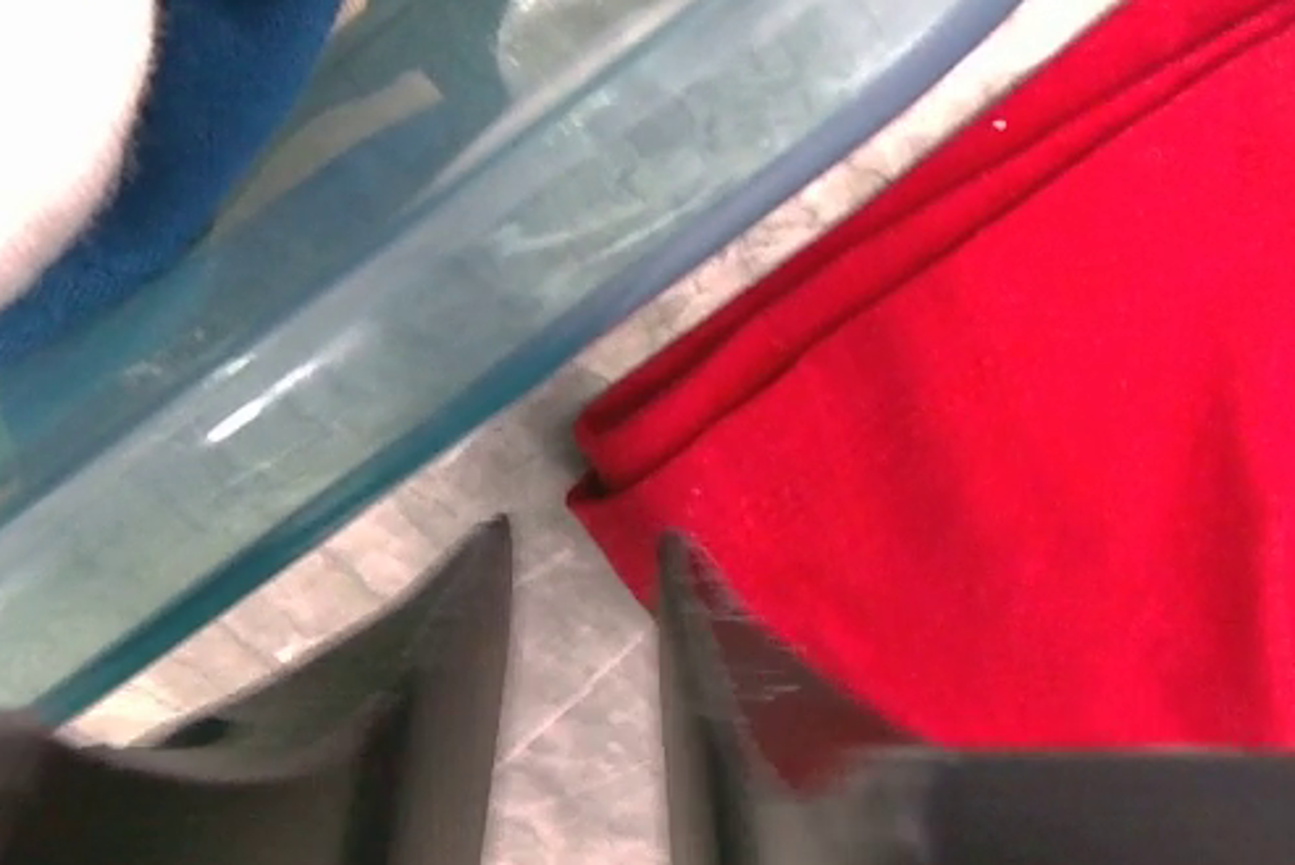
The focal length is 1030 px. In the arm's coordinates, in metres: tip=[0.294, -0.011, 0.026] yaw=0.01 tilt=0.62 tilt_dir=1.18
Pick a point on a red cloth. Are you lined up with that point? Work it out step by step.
Red cloth: pixel (1080, 448)
Where the gripper would land if it went straight down: (560, 507)
Offset right in the image ~ 0.093 m
Offset up in the image ~ 0.004 m
Image right, in the arm's axes = (cos(yaw), sin(yaw)) = (cos(0.01), sin(0.01)) = (1.000, 0.010)
Image up, in the arm's axes = (-sin(yaw), cos(yaw)) = (-0.010, 1.000)
Move = offset right * image right + offset up * image up = 0.093 * (1.000, 0.010) + 0.004 * (-0.010, 1.000) = (0.093, 0.005) m
Target = tip + move = (0.294, -0.011) + (0.093, 0.005) = (0.387, -0.006) m
Distance to move = sqrt(0.093**2 + 0.005**2) = 0.093 m
Lined up (within 0.02 m)? 0.093 >= 0.02, so no
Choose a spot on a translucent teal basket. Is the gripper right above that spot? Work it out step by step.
Translucent teal basket: pixel (550, 119)
Where the gripper would land if it went straight down: (560, 507)
Offset right in the image ~ 0.000 m
Offset up in the image ~ 0.060 m
Image right, in the arm's axes = (cos(yaw), sin(yaw)) = (cos(0.01), sin(0.01)) = (1.000, 0.010)
Image up, in the arm's axes = (-sin(yaw), cos(yaw)) = (-0.010, 1.000)
Move = offset right * image right + offset up * image up = 0.000 * (1.000, 0.010) + 0.060 * (-0.010, 1.000) = (-0.001, 0.060) m
Target = tip + move = (0.294, -0.011) + (-0.001, 0.060) = (0.293, 0.049) m
Distance to move = sqrt((-0.001)**2 + 0.060**2) = 0.060 m
Lined up (within 0.02 m)? 0.060 >= 0.02, so no
